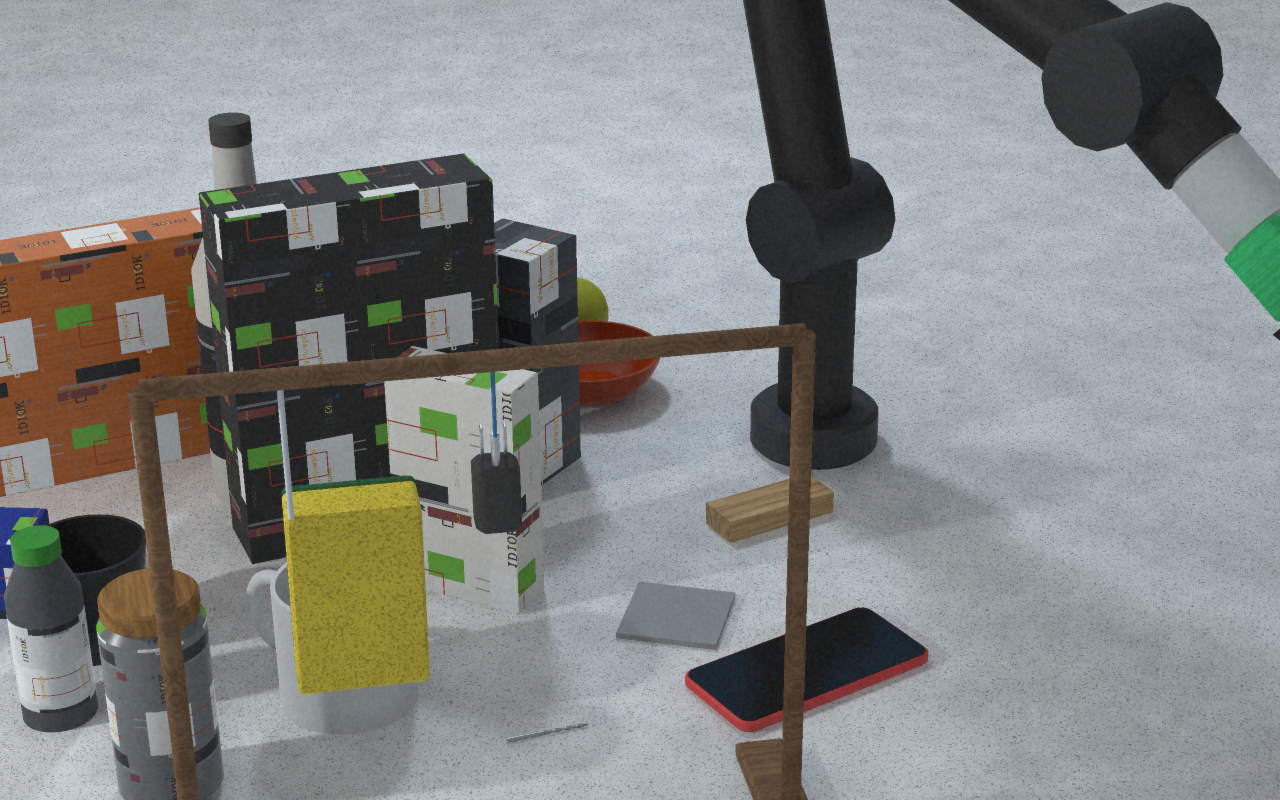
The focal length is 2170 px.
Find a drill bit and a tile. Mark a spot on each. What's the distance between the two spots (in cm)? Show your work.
Drill bit: pixel (544, 732), depth ~ 139.3 cm
Tile: pixel (676, 615), depth ~ 151.5 cm
Gap in the image plane ~ 10.7 cm
Depth gap = 151.5 - 139.3 = 12.2 cm
Distance = sqrt(gap in the image plane**2 + depth gap**2) = sqrt(10.7**2 + 12.2**2) = 16.2 cm
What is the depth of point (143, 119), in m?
2.502
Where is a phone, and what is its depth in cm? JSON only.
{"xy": [831, 668], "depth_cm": 144.6}
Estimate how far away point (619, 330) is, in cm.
187.9
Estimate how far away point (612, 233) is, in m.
2.174
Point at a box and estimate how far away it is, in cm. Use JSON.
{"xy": [337, 304], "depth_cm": 153.2}
